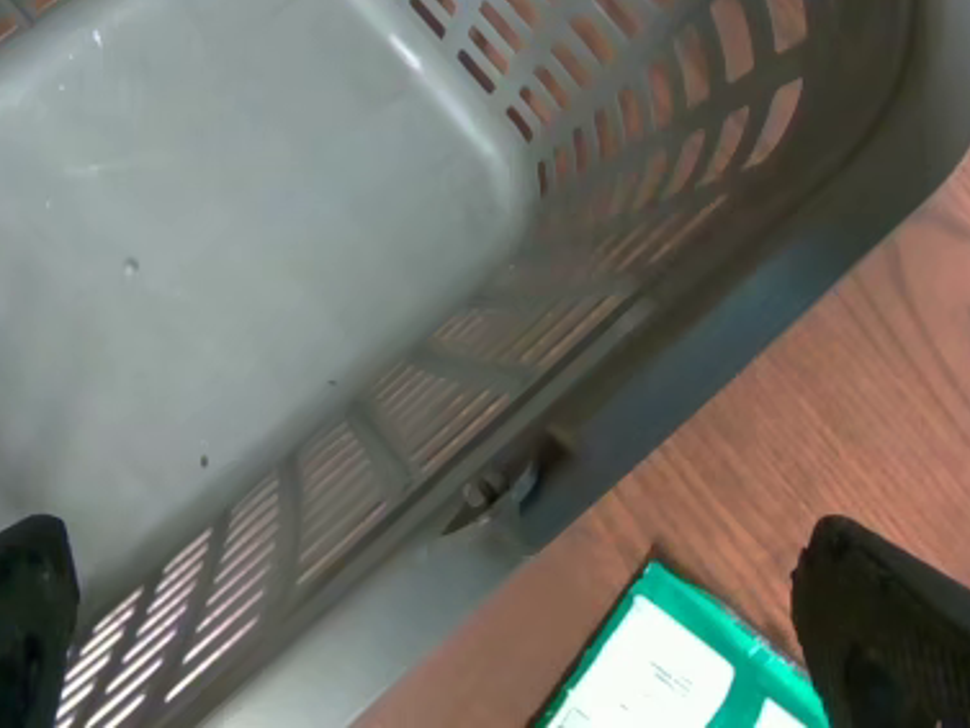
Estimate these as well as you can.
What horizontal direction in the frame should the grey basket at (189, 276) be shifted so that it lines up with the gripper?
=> right
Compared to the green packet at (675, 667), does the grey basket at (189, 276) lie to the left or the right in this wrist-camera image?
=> left
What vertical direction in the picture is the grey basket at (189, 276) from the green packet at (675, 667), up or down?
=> up
